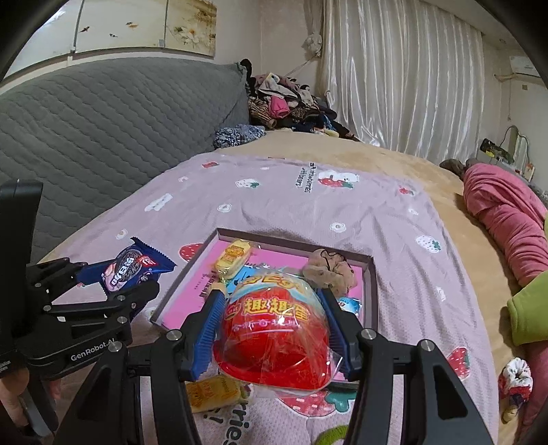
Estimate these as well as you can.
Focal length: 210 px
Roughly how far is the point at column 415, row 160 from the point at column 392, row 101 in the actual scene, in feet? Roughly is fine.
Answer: Estimated: 4 feet.
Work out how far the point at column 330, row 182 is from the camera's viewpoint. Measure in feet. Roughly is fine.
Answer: Roughly 2 feet from the viewpoint.
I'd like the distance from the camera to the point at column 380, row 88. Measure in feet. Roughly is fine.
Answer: I'd say 5 feet.
